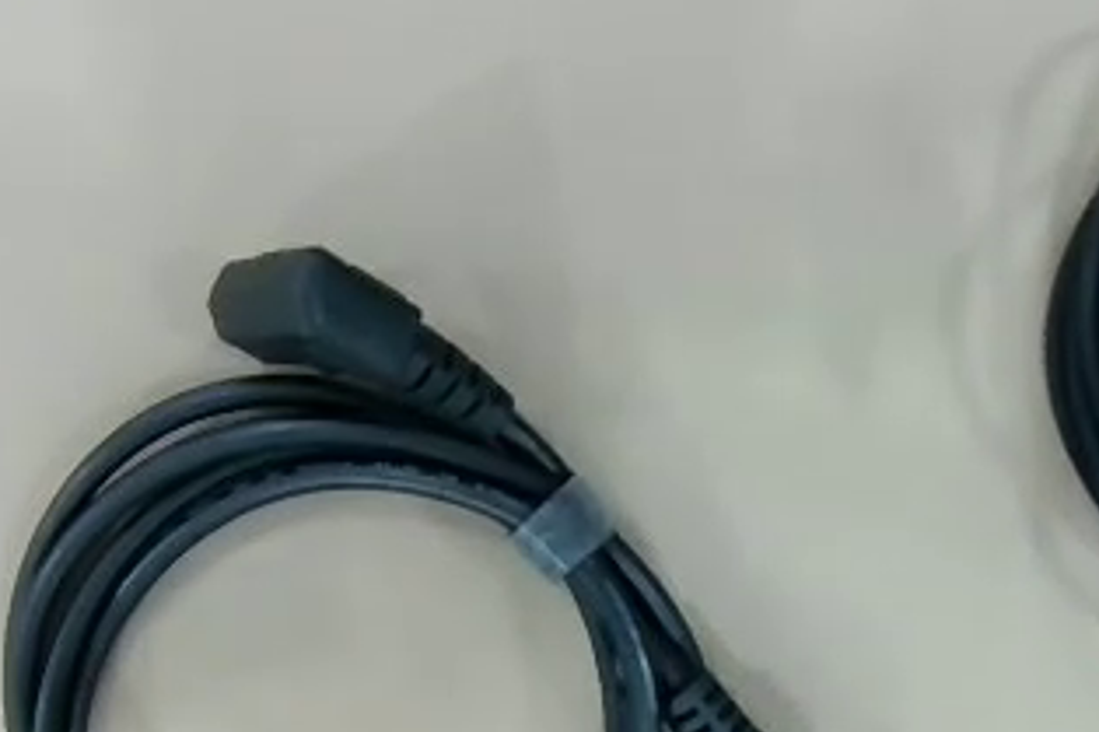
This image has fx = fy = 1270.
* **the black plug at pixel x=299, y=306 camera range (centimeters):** 20
